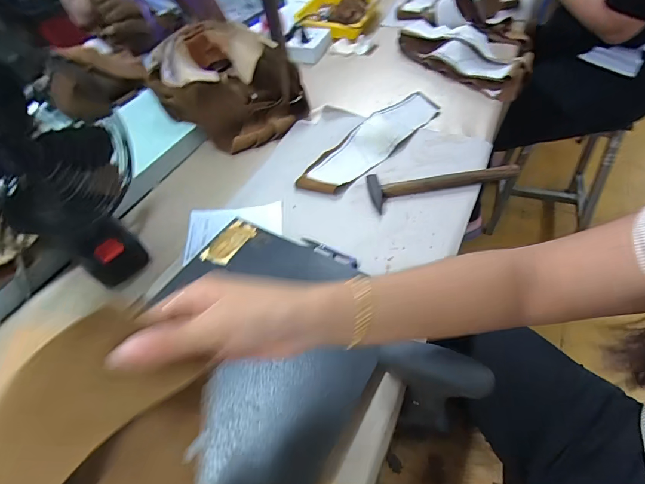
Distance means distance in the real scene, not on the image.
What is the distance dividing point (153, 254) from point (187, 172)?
17.6cm

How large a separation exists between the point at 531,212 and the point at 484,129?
859 millimetres

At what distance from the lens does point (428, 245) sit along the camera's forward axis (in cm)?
52.3

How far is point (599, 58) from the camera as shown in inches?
32.44

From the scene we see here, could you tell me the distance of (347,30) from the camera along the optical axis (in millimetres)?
940

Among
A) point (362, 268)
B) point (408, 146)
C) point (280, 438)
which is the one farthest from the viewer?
point (408, 146)

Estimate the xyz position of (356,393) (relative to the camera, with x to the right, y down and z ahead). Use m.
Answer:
(0.039, 0.166, 0.395)

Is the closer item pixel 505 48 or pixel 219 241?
pixel 219 241

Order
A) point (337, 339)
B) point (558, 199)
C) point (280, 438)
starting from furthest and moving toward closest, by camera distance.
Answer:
point (558, 199) > point (280, 438) > point (337, 339)

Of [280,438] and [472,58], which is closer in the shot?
[280,438]

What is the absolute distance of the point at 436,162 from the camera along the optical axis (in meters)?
0.643

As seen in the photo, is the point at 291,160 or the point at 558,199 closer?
the point at 291,160

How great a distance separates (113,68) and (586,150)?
58.92 inches

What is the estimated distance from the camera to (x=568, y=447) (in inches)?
16.19

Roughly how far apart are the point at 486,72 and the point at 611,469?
2.338ft

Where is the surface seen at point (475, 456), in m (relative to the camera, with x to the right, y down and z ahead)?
(0.236, 0.331, 0.534)

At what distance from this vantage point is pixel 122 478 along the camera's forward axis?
22.8 centimetres

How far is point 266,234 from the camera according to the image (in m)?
0.555

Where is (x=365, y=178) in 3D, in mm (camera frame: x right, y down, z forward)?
(77, -108, 618)

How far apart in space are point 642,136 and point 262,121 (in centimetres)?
184.4

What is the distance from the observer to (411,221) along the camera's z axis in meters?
0.560

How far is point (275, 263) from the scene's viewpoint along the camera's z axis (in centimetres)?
52.4

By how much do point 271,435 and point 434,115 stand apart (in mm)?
621
